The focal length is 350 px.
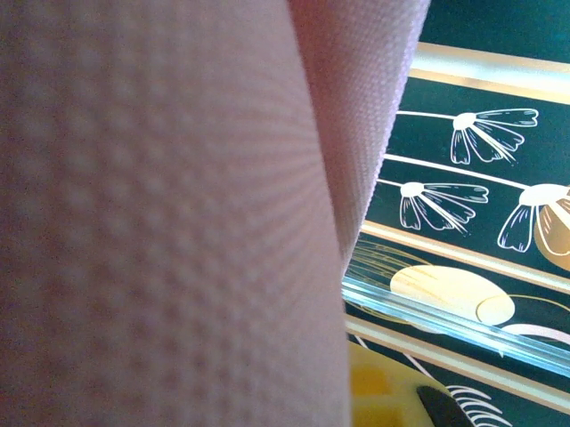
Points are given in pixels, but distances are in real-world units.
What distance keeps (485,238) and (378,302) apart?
13.42 inches

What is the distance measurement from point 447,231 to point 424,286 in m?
0.22

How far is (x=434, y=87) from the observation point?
0.42 meters

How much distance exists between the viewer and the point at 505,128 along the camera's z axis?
422 mm

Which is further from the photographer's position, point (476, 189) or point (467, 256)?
point (467, 256)

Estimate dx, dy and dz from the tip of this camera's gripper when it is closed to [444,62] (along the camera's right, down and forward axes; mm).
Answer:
(179, -205, 296)

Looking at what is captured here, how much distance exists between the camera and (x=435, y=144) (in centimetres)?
47.9

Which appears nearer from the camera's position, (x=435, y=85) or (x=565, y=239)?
(x=435, y=85)

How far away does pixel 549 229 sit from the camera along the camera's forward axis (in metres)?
0.52

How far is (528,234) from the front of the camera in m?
0.54

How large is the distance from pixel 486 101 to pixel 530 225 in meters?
0.23

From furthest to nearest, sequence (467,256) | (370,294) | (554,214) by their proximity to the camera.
1. (370,294)
2. (467,256)
3. (554,214)

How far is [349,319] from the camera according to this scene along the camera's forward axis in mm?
857

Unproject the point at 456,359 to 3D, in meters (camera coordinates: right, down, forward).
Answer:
(0.388, 0.323, 0.783)

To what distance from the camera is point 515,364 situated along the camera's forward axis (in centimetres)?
74.8

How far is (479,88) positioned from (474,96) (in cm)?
1.1

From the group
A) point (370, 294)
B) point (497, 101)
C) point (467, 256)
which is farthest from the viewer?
point (370, 294)

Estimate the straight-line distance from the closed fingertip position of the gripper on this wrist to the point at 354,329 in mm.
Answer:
806

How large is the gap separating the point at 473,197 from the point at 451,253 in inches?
6.21

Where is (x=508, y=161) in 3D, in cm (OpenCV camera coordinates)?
(29.4, -7.1, 45.7)

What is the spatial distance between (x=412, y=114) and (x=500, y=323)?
57.9 cm

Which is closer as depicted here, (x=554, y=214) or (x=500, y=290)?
(x=554, y=214)

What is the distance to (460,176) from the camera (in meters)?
0.51

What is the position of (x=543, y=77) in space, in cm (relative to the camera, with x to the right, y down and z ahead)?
(27.2, -14.4, 36.5)

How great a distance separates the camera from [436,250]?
65.8 cm

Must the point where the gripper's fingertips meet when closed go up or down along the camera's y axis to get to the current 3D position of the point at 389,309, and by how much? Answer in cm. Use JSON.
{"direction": "down", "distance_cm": 19.2}
